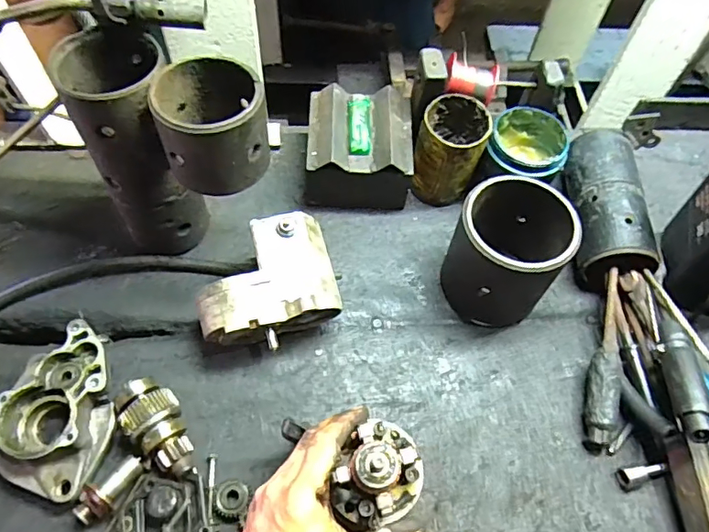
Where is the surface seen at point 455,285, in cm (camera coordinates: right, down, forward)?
(11.1, 2.2, 57.1)

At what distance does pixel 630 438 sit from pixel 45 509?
556 mm

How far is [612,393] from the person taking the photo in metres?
0.505

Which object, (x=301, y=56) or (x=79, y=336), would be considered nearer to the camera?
(x=79, y=336)

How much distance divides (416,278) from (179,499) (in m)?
0.326

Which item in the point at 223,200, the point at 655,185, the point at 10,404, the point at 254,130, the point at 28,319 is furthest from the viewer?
the point at 655,185

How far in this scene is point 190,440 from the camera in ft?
1.636

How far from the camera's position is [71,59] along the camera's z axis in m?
0.443

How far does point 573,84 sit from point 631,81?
1.072ft

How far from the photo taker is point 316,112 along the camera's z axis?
2.013ft

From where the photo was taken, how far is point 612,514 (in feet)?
1.586

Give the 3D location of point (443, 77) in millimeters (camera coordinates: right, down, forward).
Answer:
(97, -205, 568)

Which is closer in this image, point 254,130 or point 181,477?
point 254,130

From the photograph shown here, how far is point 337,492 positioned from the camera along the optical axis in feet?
1.193

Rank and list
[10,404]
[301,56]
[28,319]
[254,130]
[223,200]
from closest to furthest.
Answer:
[254,130] → [10,404] → [28,319] → [223,200] → [301,56]

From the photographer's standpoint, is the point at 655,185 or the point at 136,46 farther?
the point at 655,185

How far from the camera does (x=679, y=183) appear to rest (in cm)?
71.2

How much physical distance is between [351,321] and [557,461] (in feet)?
0.809

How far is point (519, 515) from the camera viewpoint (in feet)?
1.591

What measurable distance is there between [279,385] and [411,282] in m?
0.187

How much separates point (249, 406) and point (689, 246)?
1.639ft

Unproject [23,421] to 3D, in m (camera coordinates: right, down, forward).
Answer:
(-0.303, 0.142, 0.478)

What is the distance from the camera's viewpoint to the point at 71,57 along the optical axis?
442 mm
